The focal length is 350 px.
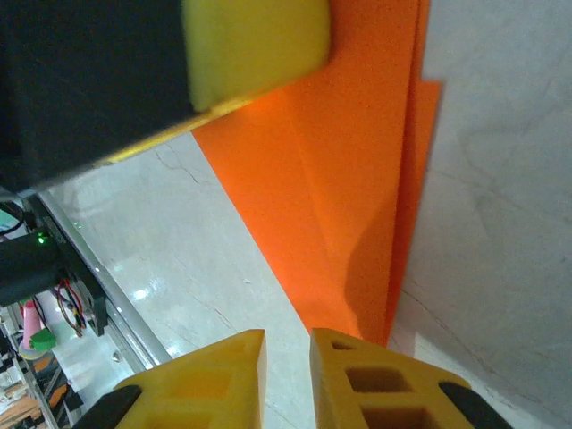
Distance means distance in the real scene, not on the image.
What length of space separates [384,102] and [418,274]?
0.143 ft

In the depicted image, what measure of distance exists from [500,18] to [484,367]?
0.08 meters

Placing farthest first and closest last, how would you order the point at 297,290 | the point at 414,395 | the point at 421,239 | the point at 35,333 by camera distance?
the point at 35,333
the point at 297,290
the point at 421,239
the point at 414,395

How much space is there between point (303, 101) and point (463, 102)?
0.136ft

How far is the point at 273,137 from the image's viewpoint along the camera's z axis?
109mm

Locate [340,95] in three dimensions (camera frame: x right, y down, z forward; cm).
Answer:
(1.5, -3.0, 8.8)

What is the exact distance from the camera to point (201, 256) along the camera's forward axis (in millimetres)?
166

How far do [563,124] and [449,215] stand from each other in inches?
1.06

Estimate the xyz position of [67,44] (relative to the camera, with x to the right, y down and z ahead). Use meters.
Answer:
(-0.036, -0.029, 0.058)

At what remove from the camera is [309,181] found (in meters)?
0.10

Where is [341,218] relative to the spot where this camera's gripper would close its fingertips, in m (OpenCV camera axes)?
(0.016, -0.034, 0.008)

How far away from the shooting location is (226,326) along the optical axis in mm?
171

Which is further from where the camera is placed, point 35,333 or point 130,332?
point 35,333

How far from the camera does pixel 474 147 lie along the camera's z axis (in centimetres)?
7.1

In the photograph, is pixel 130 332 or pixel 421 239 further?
pixel 130 332

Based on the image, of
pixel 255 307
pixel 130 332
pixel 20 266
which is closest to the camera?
pixel 255 307

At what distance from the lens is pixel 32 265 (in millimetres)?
338

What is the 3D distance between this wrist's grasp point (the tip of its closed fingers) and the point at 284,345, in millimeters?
52

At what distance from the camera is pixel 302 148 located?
0.10m

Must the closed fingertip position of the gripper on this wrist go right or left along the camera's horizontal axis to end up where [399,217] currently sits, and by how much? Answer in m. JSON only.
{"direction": "right", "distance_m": 0.028}

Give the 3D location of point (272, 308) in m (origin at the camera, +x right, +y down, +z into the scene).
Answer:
(-0.004, 0.037, 0.139)

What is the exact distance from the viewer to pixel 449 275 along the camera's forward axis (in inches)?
3.29

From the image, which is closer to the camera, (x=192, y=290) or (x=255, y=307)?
(x=255, y=307)

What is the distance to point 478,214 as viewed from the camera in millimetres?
75

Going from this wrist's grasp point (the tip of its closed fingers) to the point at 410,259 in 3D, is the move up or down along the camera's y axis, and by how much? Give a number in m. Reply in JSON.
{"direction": "up", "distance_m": 0.024}

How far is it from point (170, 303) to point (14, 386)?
288.2 centimetres

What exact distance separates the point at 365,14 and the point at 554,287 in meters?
0.07
